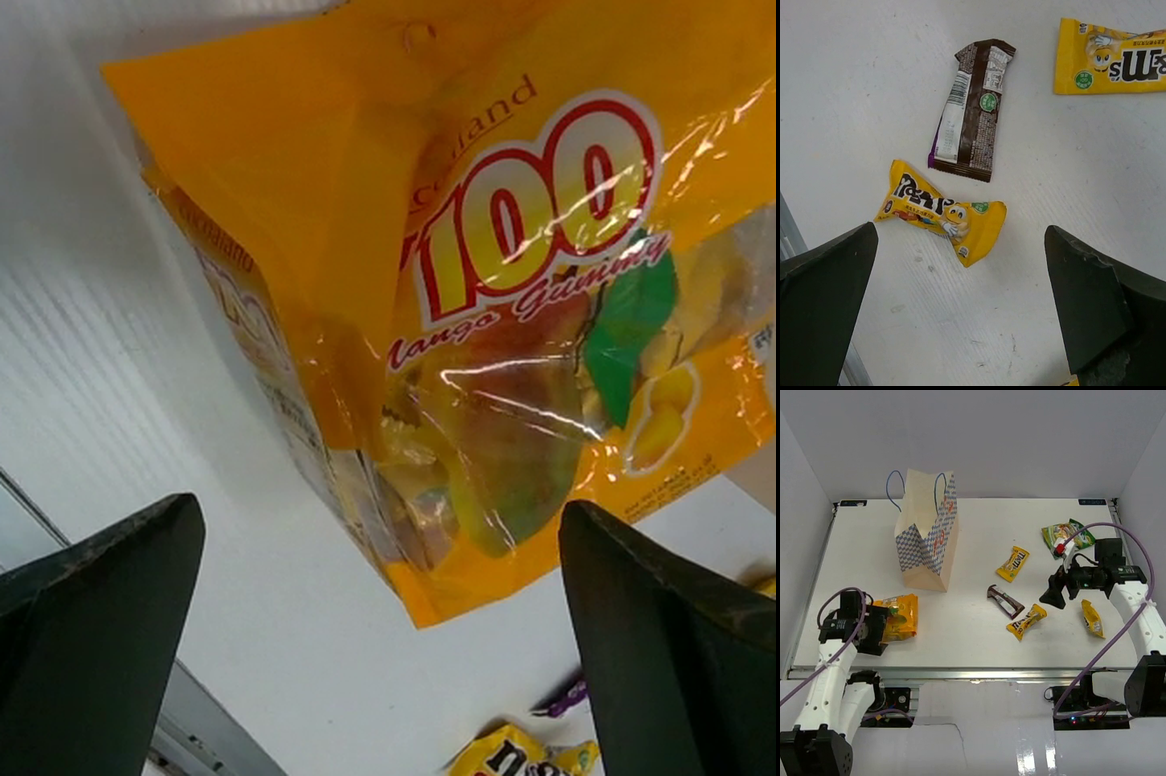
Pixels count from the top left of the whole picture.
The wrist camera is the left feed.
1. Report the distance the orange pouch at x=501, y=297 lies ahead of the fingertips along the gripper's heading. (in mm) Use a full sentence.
Moving straight along its axis, the tool tip reaches the level of the orange pouch at x=501, y=297 after 21 mm.
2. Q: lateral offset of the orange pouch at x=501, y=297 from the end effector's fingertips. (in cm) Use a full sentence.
The left-right offset of the orange pouch at x=501, y=297 with respect to the end effector is 2.5 cm to the right.
